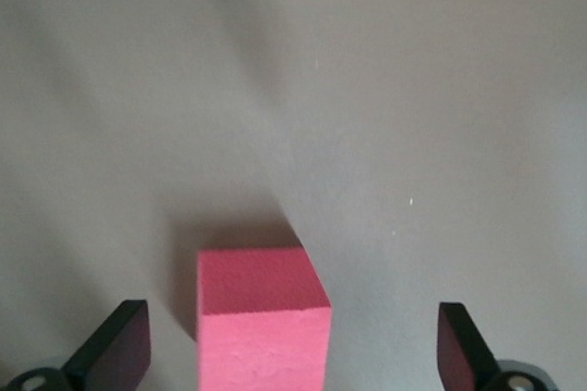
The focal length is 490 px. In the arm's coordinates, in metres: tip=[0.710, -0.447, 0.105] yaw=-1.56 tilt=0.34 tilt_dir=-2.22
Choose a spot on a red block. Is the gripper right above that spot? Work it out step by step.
Red block: at (265, 306)
Going straight down, the gripper lands at: (249, 203)
Offset right in the picture ≈ -0.001 m
Offset up in the picture ≈ -0.029 m
Picture right, in the arm's axes = (cos(yaw), sin(yaw)) = (cos(-1.56), sin(-1.56)) = (0.011, -1.000)
Picture up, in the arm's axes = (-sin(yaw), cos(yaw)) = (1.000, 0.011)
Move = offset right × picture right + offset up × picture up = -0.001 × (0.011, -1.000) + (-0.029) × (1.000, 0.011) = (-0.029, 0.001) m
New position = tip + move = (0.710, -0.447) + (-0.029, 0.001) = (0.681, -0.446) m
Distance to move = √((-0.029)² + 0.001²) = 0.029 m
Lined up (within 0.02 m)? 0.029 ≥ 0.02, so no
